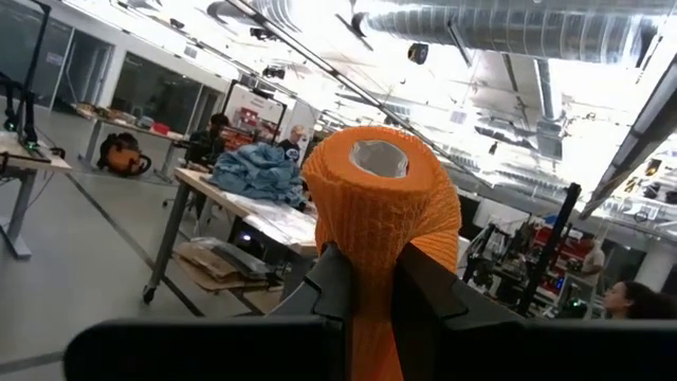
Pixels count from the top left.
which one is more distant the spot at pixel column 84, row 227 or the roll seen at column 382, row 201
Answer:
The spot at pixel column 84, row 227.
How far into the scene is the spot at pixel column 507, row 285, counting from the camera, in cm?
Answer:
Roughly 274cm.
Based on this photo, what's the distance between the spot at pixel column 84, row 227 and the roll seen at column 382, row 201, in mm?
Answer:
Roughly 3794mm.
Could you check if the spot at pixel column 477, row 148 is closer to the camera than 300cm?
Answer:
Nope.
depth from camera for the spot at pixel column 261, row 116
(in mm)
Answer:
Roughly 3128mm.
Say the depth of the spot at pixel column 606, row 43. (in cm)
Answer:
Roughly 197cm.
